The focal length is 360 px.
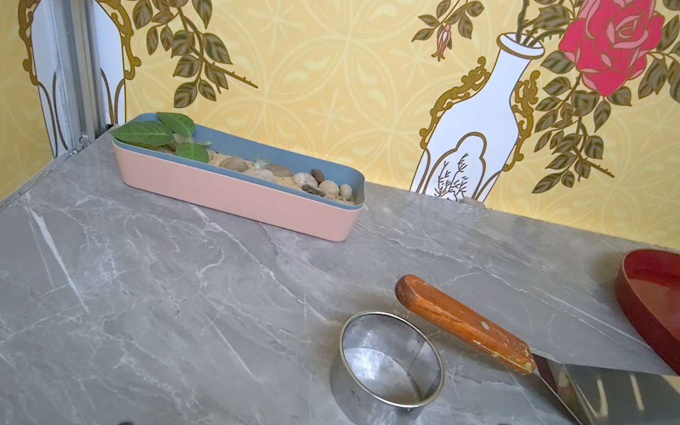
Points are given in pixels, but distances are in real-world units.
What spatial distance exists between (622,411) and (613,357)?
0.070m

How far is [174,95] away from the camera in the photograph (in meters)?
0.482

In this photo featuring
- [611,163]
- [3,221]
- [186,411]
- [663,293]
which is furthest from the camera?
[611,163]

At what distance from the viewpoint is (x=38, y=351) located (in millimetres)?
205

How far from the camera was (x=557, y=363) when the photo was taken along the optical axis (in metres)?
0.323

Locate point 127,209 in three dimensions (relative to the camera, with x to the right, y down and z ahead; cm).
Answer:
(-21.2, -0.3, 33.8)

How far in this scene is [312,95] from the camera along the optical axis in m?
0.500

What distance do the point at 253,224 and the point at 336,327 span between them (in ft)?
0.476

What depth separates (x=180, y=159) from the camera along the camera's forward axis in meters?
0.345

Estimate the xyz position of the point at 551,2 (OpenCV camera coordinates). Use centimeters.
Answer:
(25.2, -23.6, 47.7)

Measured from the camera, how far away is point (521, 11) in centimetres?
47.9

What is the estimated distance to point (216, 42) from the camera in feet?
1.504

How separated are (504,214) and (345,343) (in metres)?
0.391

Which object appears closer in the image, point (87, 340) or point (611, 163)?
point (87, 340)

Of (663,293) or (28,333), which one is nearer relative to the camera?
(28,333)

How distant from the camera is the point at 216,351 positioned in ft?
0.785

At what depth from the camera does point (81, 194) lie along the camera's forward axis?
33.8 centimetres

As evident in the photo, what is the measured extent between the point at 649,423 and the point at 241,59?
0.534m

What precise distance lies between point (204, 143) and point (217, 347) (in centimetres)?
24.4

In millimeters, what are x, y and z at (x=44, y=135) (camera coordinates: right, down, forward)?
(-361, -87, 412)

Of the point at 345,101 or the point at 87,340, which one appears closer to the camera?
the point at 87,340

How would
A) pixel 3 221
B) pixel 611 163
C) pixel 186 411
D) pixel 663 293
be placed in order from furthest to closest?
pixel 611 163 > pixel 663 293 > pixel 3 221 > pixel 186 411

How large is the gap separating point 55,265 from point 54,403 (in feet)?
0.387
